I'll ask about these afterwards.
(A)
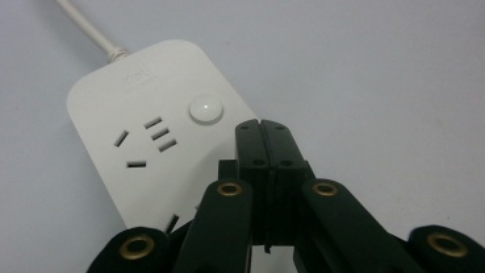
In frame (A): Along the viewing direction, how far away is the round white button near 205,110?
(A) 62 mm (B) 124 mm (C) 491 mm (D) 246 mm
(B)
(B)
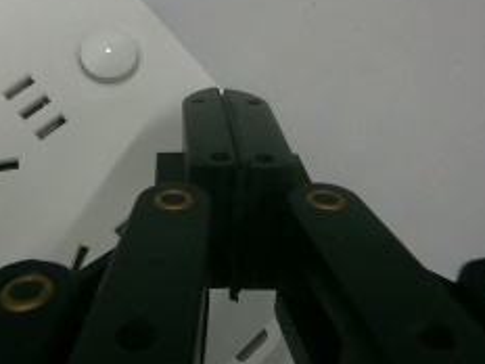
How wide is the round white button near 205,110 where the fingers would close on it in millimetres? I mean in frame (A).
14 mm.
